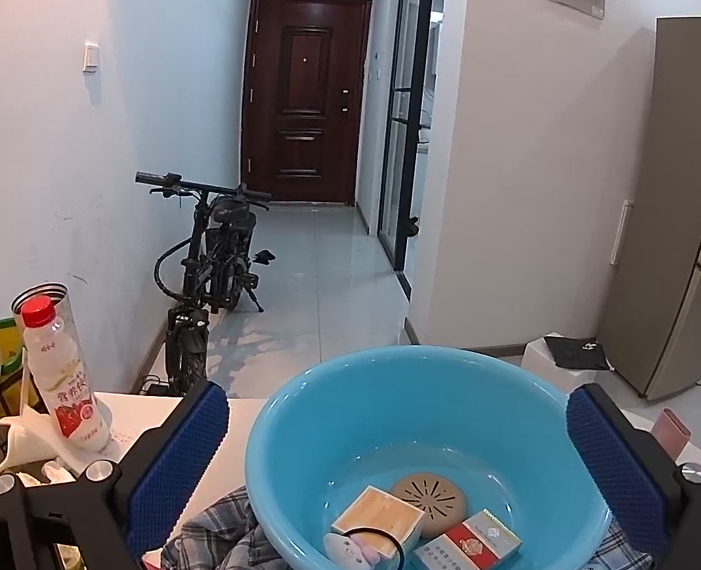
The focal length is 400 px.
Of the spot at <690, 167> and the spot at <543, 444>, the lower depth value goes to the spot at <543, 444>.
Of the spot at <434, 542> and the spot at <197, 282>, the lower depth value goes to the spot at <434, 542>.
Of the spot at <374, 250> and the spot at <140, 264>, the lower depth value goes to the spot at <140, 264>.
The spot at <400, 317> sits 7.2 ft from the camera.
